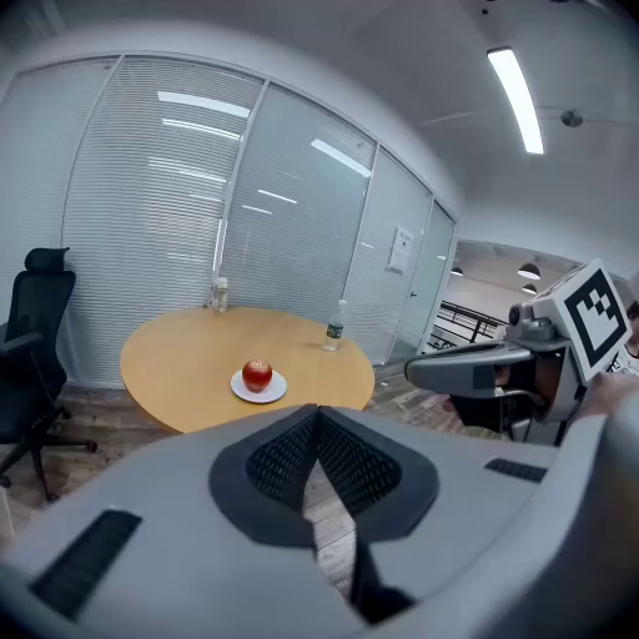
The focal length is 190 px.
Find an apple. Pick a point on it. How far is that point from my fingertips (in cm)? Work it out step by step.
Where the fingertips would meet: at (331, 404), depth ≈ 11.0 cm
Apple: at (257, 373), depth ≈ 43.9 cm
Forward = object depth - fingertip depth = 43.9 - 11.0 = 32.9 cm
Right of the fingertips ≈ -15.7 cm
Down from the fingertips ≈ 8.3 cm
Distance = sqrt(forward^2 + right^2 + down^2) = sqrt(32.9^2 + (-15.7)^2 + 8.3^2) = 37.4 cm
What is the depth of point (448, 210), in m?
2.338
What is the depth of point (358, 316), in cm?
195.8
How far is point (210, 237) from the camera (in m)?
1.019
